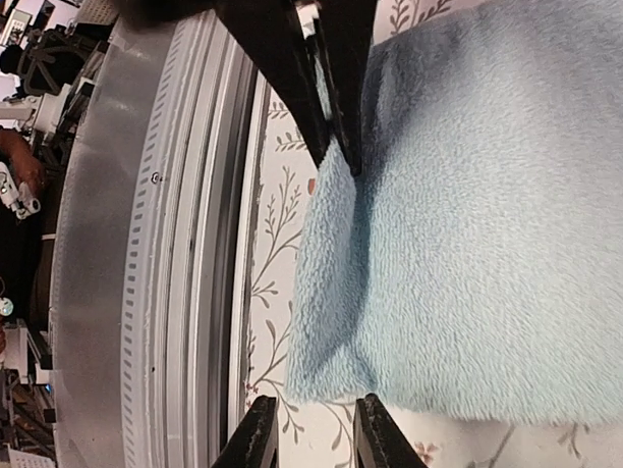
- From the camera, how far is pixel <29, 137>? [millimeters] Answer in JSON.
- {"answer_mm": 714}
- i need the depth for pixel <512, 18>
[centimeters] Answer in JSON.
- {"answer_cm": 10.5}
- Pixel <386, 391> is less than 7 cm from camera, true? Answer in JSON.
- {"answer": false}
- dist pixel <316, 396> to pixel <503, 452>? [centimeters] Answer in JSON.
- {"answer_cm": 7.4}
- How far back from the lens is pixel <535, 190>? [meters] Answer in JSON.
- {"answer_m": 0.095}
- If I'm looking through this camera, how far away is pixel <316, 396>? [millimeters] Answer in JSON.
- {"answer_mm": 121}
